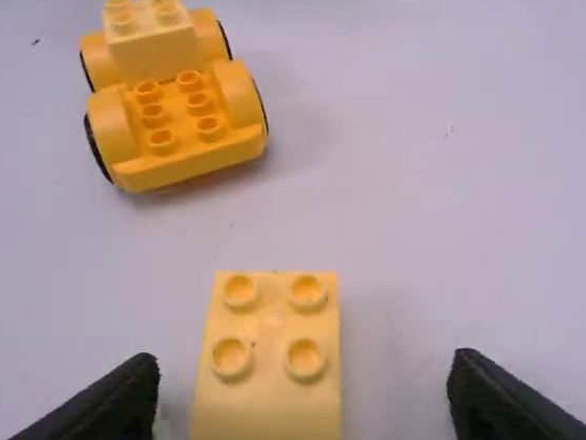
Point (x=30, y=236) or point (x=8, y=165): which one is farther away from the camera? point (x=8, y=165)
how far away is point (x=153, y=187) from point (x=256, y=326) 0.072 m
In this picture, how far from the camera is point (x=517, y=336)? 0.112 m
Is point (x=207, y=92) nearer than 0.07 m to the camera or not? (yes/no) no
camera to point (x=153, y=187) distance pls 0.143 m
